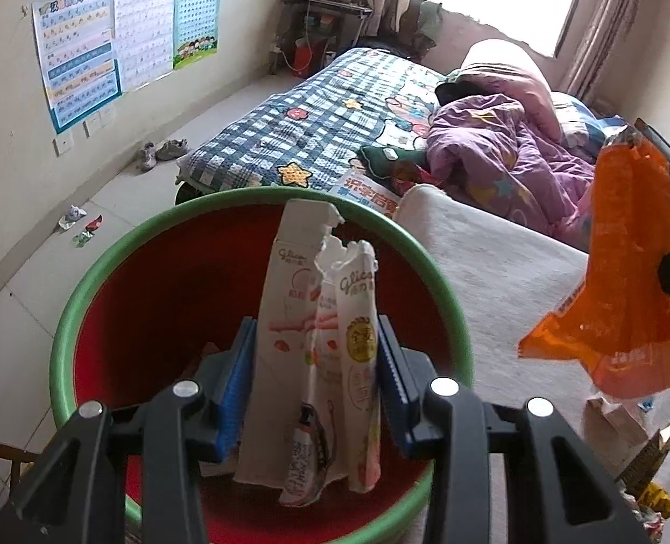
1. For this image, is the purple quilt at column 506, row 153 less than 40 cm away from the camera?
nope
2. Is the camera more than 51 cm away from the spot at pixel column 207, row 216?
nope
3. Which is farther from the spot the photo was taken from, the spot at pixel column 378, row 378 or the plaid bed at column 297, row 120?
the plaid bed at column 297, row 120
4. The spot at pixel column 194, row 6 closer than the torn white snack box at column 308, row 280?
nope
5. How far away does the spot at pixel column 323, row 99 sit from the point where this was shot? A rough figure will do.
119 cm
